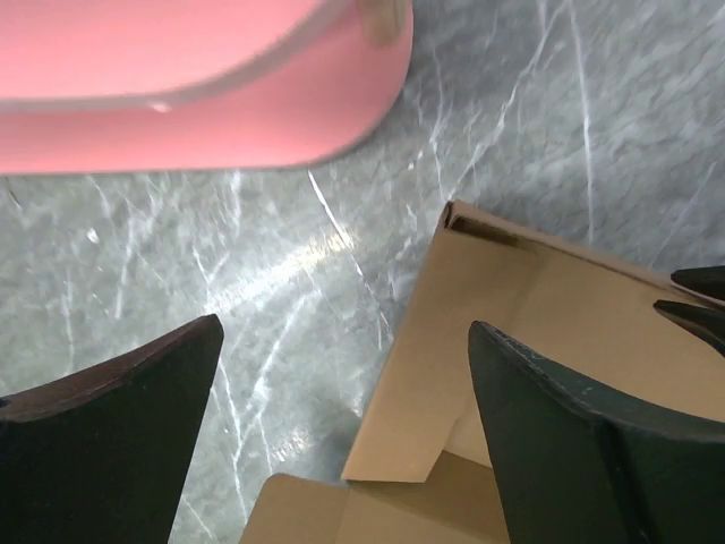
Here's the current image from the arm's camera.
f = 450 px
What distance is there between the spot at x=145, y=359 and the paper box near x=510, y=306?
18.3 cm.
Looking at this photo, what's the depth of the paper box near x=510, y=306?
23.2 cm.
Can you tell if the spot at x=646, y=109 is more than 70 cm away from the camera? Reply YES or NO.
NO.
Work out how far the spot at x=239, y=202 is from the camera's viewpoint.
33.9 cm.
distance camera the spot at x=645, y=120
30.6 cm.
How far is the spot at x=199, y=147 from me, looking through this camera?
31.0 cm.
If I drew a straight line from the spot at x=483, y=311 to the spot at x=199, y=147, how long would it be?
22.1 cm.
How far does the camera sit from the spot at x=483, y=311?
23.3 cm.
